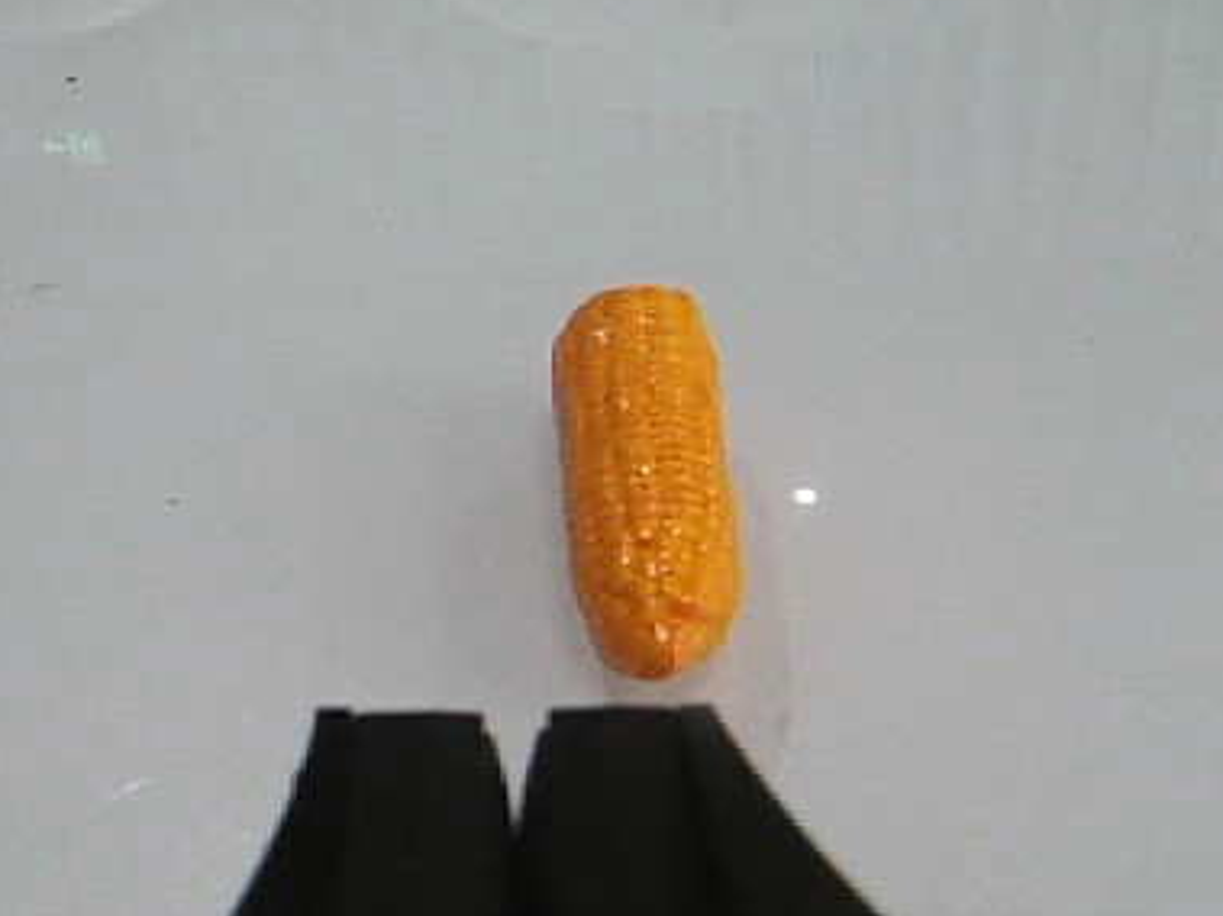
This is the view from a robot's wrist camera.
Operator: would the corn located at (x=646, y=475) be more than 1.7 centimetres across
Robot: yes
